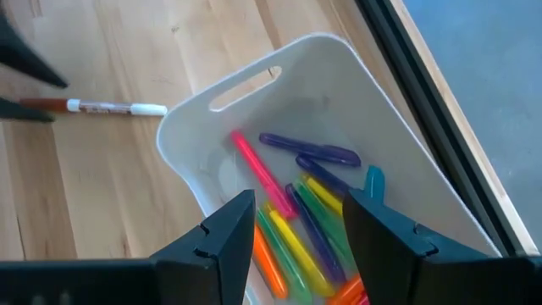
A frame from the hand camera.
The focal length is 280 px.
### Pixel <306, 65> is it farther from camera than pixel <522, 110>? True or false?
False.

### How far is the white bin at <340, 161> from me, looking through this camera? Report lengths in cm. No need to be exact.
Approximately 23 centimeters.

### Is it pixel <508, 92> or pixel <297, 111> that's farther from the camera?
Pixel <508, 92>.

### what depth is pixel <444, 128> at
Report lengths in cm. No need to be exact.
Approximately 23 centimeters.

